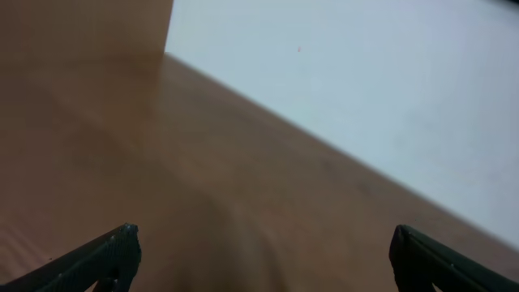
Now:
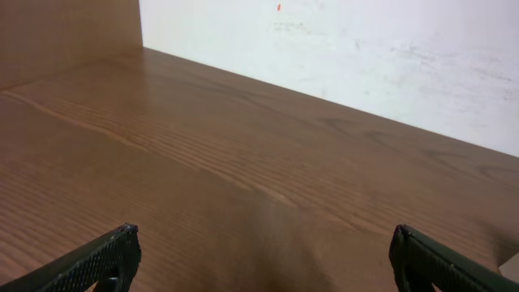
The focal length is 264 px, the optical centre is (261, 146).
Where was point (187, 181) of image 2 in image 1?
[183, 195]
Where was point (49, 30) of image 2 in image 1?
[82, 21]
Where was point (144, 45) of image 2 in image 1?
[166, 50]
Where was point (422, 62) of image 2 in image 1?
[419, 127]
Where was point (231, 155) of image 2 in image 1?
[228, 177]
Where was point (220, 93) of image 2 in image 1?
[229, 114]
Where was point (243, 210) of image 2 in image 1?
[230, 234]
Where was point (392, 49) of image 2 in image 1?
[394, 108]
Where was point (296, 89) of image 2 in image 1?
[299, 124]
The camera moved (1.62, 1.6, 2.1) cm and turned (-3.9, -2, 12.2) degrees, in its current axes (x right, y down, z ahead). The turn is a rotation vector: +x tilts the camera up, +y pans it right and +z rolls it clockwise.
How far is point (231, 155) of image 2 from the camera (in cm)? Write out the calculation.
Match in image 1: (228, 177)
Lens distortion: small
Corrected for the turn = (228, 177) rotated by (3.9, 2, -12.2) degrees = (243, 164)
Parallax in x = 243 - 231 = 12 px
Pixels from centre = 243 - 261 = -18 px
Depth = (focal length * move right - pixels from centre * move ahead) / parallax = (264 * 1.62 - (-18) * 2.1) / 12 = (427.68 - (-37.8)) / 12 = 465.48 / 12 = 38.8 cm
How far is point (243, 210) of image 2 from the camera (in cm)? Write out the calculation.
Match in image 1: (230, 234)
Lens distortion: small
Corrected for the turn = (230, 234) rotated by (3.9, 2, -12.2) degrees = (257, 218)
Parallax in x = 257 - 243 = 14 px
Pixels from centre = 257 - 261 = -4 px
Depth = (focal length * move right - pixels from centre * move ahead) / parallax = (264 * 1.62 - (-4) * 2.1) / 14 = (427.68 - (-8.4)) / 14 = 436.08 / 14 = 31.1 cm
